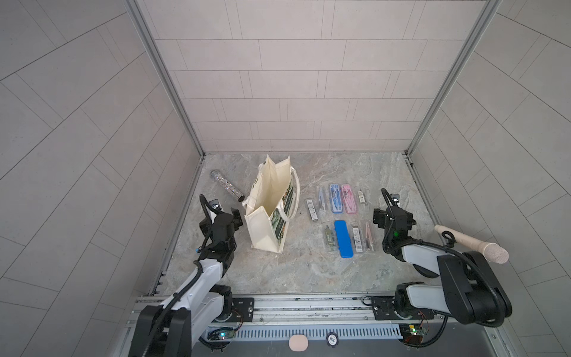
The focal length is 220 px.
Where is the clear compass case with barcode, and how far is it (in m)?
(357, 232), 0.899 m
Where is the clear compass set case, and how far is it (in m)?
(361, 197), 1.006 m
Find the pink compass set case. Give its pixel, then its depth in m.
(350, 205), 0.987 m
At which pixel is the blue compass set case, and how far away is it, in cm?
(336, 200), 100.5 cm
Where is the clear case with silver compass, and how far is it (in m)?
(323, 196), 1.016 m
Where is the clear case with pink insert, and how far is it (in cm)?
(369, 242), 87.8 cm
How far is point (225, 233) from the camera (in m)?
0.65
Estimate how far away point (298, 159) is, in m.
1.18
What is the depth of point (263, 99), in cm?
100.2
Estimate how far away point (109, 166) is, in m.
0.66
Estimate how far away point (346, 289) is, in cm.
78.5
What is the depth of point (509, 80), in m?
0.68
